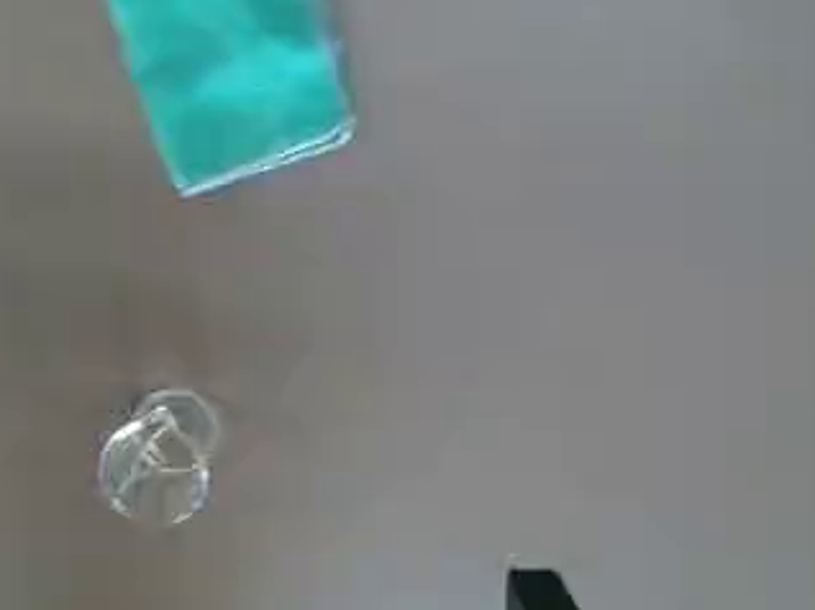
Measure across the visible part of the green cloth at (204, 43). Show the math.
True span ≈ 11.5 cm
Endpoints: (128, 69), (325, 3)
Span in pixels = √((325 − 128)² + (69 − 3)²) = 208 px
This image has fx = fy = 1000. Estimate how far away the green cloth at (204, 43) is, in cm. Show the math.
Distance from the camera = focal length × true span ÷ span in pixels = 1000 × 11.5 ÷ 208 = 55.3 cm
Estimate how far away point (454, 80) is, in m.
0.554
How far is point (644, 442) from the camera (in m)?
0.579
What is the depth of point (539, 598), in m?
0.131
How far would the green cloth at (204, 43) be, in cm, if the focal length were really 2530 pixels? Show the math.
Distance from the camera = focal length × true span ÷ span in pixels = 2530 × 11.5 ÷ 208 = 139.9 cm
